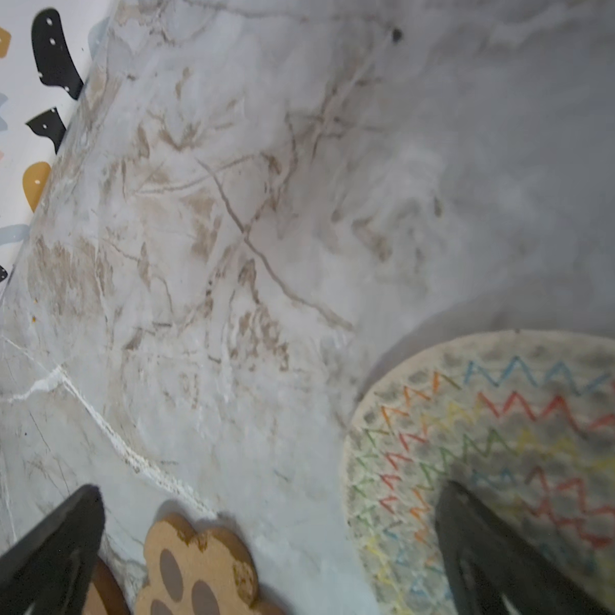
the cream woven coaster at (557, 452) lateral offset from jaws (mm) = right by 67
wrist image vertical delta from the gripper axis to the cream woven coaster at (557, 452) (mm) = up by 23
